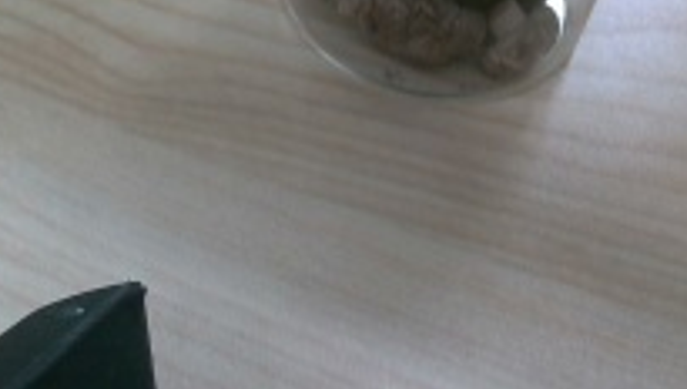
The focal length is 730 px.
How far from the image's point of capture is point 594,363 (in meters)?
0.11

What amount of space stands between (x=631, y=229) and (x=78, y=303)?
0.296ft

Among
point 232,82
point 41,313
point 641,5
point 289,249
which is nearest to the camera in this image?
point 41,313

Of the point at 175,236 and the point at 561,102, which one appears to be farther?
the point at 561,102

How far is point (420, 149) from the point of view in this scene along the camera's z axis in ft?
0.43

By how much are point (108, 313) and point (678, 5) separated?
0.466 feet

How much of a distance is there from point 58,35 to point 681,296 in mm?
120

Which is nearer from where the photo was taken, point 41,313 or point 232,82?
point 41,313

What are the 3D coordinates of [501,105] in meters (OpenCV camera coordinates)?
(0.031, -0.017, 0.139)

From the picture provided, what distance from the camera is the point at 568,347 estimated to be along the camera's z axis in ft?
0.36

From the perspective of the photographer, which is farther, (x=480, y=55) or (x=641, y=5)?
(x=641, y=5)

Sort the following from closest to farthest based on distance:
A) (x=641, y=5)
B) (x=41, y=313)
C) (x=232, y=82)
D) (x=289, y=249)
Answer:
(x=41, y=313) < (x=289, y=249) < (x=232, y=82) < (x=641, y=5)

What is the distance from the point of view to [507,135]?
135 millimetres

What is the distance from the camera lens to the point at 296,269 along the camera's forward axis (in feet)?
0.38

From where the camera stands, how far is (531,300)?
4.51 inches

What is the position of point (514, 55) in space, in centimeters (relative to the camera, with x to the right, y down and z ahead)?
(3.2, -2.6, 13.5)

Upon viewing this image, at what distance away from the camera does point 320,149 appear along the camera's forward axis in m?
0.13

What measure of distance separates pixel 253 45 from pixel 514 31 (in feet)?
0.16

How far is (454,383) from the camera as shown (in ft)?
0.35

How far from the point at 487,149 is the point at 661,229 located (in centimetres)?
3.5

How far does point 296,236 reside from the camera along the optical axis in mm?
120

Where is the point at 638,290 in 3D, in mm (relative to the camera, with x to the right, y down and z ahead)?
(50, 16, 117)

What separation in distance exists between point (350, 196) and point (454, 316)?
28mm
